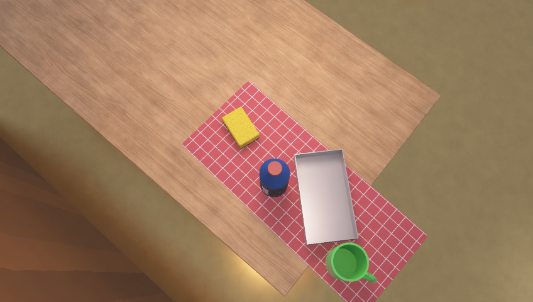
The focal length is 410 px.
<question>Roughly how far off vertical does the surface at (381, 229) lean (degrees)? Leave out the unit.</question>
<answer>90</answer>
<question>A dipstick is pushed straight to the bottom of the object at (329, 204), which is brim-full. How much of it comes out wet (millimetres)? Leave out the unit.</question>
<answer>34</answer>
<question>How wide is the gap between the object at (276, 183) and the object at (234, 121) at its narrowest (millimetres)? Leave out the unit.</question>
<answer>84</answer>
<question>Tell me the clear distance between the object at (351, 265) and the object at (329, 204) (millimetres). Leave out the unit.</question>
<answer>11</answer>
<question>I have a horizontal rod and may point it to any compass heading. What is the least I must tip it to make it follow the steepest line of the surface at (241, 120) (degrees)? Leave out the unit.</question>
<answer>0</answer>
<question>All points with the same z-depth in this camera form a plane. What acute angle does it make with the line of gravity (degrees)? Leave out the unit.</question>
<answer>73</answer>
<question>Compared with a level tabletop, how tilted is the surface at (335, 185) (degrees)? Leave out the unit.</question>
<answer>0</answer>
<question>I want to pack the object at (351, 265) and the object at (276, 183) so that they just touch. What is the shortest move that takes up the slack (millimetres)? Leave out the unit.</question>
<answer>171</answer>
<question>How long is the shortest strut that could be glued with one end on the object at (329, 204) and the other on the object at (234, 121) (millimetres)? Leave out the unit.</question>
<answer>100</answer>
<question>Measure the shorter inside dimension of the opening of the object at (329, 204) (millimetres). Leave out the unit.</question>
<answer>114</answer>
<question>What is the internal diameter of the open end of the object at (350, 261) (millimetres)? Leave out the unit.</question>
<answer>70</answer>
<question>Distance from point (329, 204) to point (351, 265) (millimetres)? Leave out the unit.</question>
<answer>149</answer>
